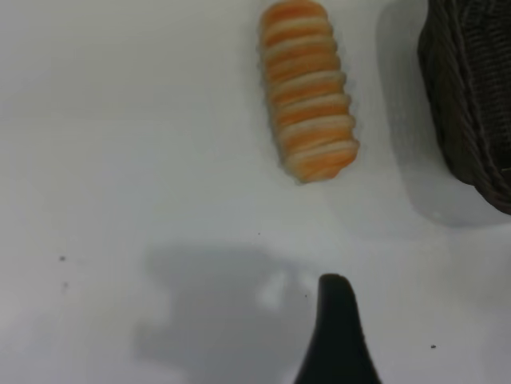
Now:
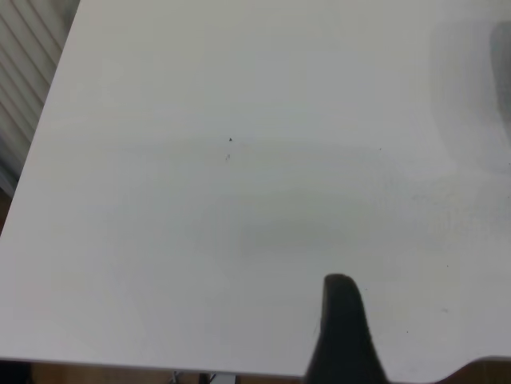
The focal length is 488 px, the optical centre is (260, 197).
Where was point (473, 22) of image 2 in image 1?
[350, 14]
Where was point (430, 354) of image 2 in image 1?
out of view
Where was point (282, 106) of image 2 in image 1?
[122, 192]
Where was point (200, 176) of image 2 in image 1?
[32, 323]
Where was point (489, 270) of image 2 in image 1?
[394, 372]
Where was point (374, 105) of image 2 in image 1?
[242, 169]
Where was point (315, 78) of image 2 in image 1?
[160, 138]
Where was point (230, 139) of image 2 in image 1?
[61, 258]
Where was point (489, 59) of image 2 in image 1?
[375, 74]
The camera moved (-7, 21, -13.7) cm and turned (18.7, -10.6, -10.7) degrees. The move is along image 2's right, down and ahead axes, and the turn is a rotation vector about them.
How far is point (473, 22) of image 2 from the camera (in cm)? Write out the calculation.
Same point in image 1: (350, 14)
Lens distortion: small
With the camera's turn undone = (350, 14) rotated by (-18.7, 10.6, 10.7) degrees = (458, 203)
Disparity in y = 203 - 22 = 181 px
Pixels from centre = 203 - 197 = 6 px
Depth = (focal length * move down - pixels from centre * move ahead) / disparity = (488 * 21 - 6 * (-13.7)) / 181 = (10248 - (-82.2)) / 181 = 10330.2 / 181 = 57.1 cm
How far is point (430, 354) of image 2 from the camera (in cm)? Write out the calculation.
Same point in image 1: out of view, so can't triangulate
Depth by eye: about 40.5 cm
